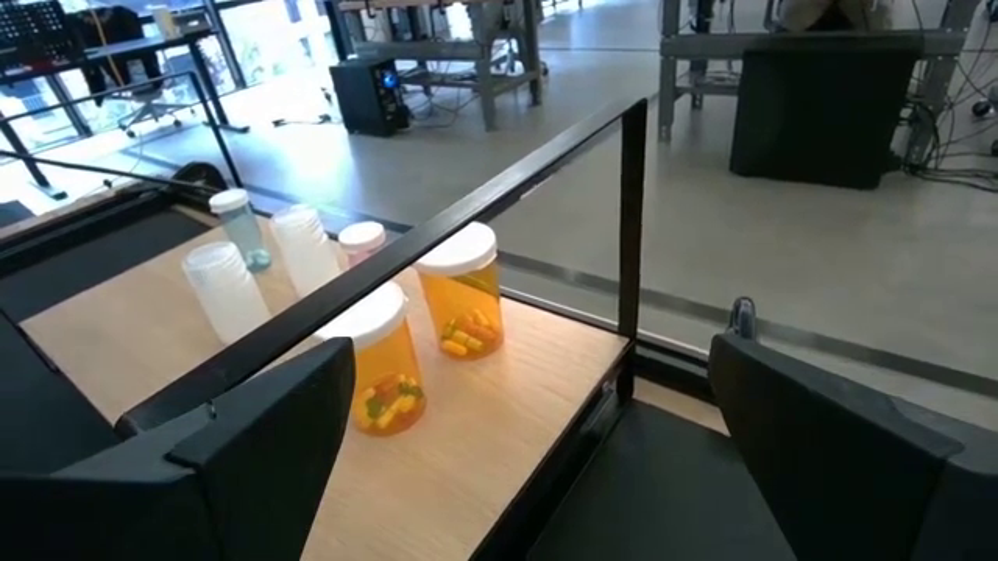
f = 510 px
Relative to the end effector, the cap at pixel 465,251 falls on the left.
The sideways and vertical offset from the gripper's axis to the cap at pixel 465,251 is 0.026 m to the left and 0.021 m down.
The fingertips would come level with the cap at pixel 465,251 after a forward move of 0.153 m.
